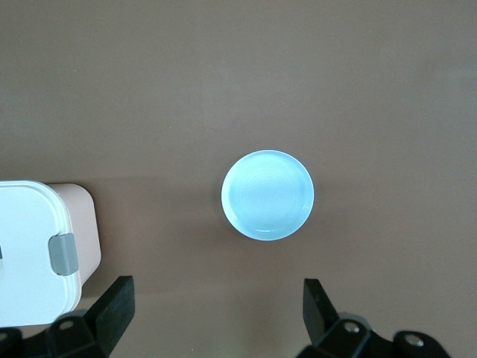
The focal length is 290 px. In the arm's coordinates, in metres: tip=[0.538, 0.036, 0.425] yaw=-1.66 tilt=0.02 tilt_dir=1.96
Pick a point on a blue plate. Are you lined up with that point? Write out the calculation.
Blue plate: at (267, 188)
Spot straight below the gripper: (236, 183)
Offset right in the image ≈ 0.062 m
Offset up in the image ≈ -0.011 m
Image right, in the arm's axes = (cos(yaw), sin(yaw)) = (cos(-1.66), sin(-1.66)) = (-0.089, -0.996)
Image up, in the arm's axes = (-sin(yaw), cos(yaw)) = (0.996, -0.089)
Move = offset right * image right + offset up * image up = 0.062 * (-0.089, -0.996) + (-0.011) * (0.996, -0.089) = (-0.016, -0.061) m
New position = tip + move = (0.538, 0.036) + (-0.016, -0.061) = (0.522, -0.025) m
Distance to move = sqrt((-0.016)^2 + (-0.061)^2) = 0.063 m
Lined up (within 0.02 m)? 0.063 >= 0.02, so no
